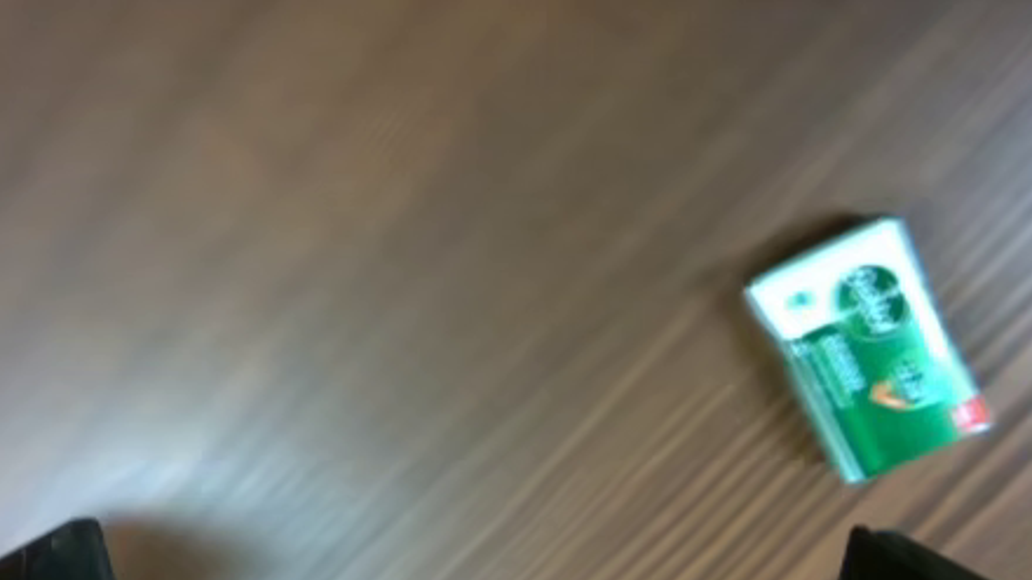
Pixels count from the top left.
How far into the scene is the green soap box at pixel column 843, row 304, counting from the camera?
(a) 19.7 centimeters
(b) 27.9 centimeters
(b)
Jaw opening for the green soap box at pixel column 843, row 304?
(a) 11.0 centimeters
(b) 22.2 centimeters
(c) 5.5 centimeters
(c)
